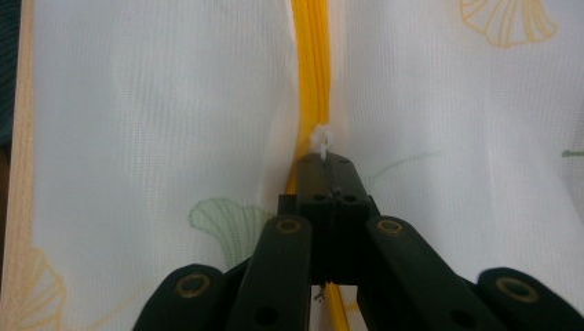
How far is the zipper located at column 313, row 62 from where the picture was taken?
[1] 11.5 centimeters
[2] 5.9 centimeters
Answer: 1
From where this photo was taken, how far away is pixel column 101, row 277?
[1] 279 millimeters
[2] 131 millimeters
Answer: 2
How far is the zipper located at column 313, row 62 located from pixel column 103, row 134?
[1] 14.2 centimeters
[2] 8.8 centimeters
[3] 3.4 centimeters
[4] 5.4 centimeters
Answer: 2
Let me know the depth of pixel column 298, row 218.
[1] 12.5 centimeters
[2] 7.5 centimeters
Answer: 2
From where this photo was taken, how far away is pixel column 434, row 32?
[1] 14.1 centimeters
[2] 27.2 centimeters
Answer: 1
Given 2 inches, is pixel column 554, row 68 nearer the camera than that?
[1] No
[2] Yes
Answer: 1
